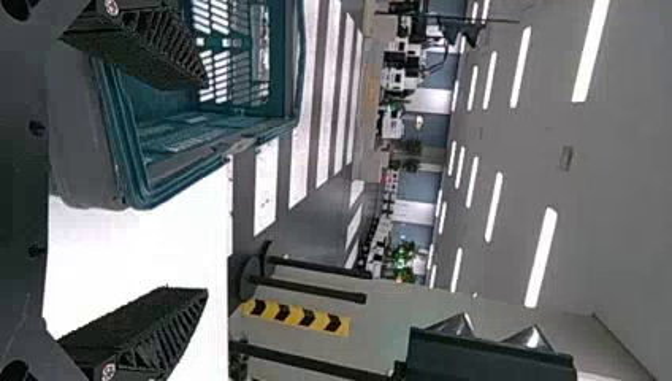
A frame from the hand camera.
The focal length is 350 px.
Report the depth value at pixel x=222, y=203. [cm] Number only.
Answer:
59.3
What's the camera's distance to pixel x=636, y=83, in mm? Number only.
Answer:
2641
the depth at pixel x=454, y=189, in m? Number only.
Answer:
11.047
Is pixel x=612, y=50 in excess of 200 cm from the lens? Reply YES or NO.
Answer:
YES
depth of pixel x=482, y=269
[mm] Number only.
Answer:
6422
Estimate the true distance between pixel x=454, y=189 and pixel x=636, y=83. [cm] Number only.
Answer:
857.4
